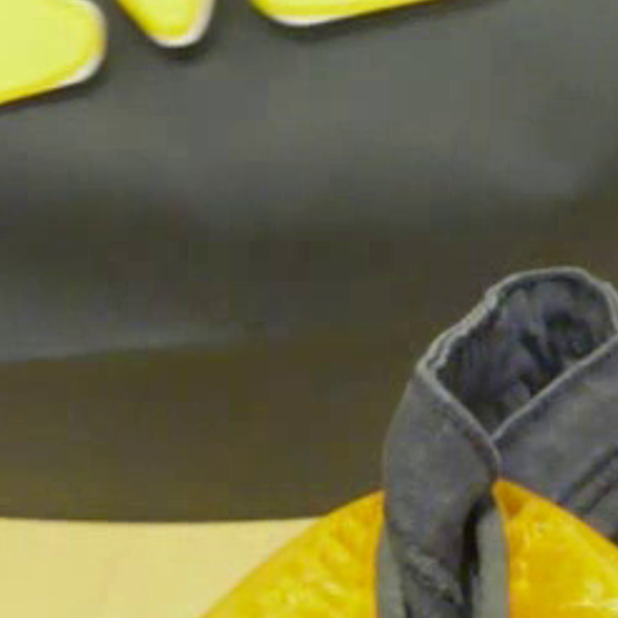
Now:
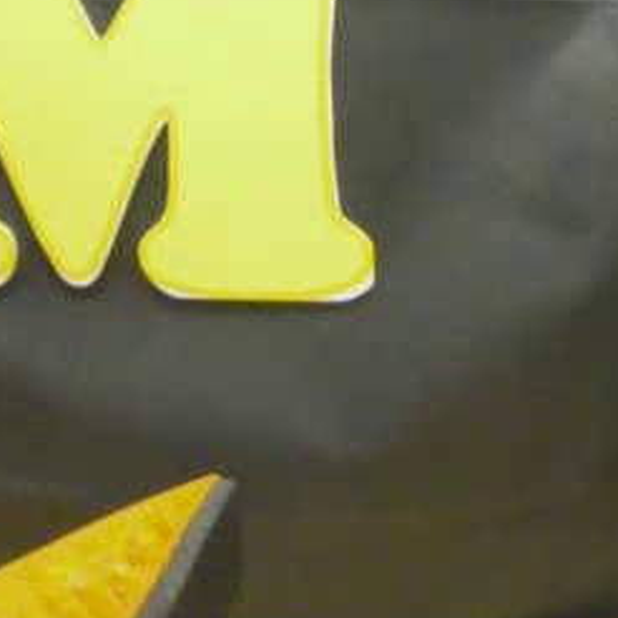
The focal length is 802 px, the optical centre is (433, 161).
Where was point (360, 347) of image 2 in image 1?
[546, 38]
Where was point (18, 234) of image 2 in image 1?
[100, 5]
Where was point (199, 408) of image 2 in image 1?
[359, 167]
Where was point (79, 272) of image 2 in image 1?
[179, 28]
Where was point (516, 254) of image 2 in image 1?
out of view
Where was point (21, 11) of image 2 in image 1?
out of view
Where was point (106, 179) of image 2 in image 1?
out of view
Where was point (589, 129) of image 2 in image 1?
out of view
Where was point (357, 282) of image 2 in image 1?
out of view
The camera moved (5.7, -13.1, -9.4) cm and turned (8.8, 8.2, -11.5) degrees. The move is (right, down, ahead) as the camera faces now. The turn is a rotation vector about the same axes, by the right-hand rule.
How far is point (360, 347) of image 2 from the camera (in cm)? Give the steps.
In image 1: (546, 38)
Lens distortion: too large to triangulate
Depth ≈ 49.8 cm
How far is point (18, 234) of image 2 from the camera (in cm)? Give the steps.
In image 1: (100, 5)
Lens distortion: too large to triangulate
Depth ≈ 48.1 cm
